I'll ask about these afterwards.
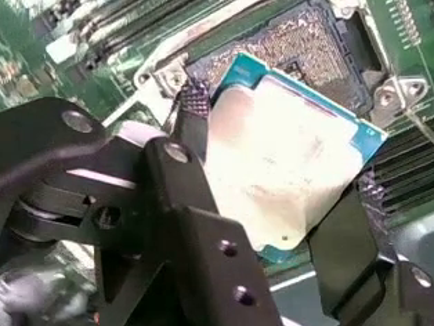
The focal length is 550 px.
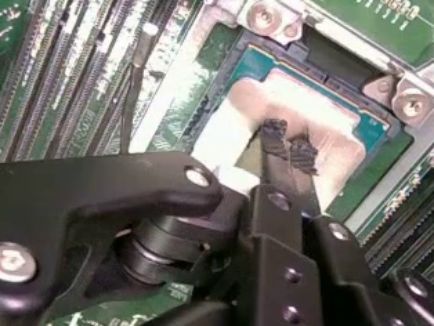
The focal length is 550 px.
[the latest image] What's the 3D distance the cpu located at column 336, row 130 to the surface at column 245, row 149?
2.6 cm
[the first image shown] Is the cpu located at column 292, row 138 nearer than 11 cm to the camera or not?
No
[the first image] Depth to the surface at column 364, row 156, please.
14.4 cm
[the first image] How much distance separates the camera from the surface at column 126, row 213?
10.5 cm
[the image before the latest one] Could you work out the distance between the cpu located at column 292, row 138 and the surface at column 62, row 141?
6.4 cm
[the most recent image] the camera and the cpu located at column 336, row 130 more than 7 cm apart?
Yes
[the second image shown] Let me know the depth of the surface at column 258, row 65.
14.7 cm
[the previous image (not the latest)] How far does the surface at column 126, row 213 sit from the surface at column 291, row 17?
12.8 cm
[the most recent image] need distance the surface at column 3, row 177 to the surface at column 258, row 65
8.1 cm
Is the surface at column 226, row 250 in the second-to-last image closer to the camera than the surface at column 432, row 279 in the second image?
Yes
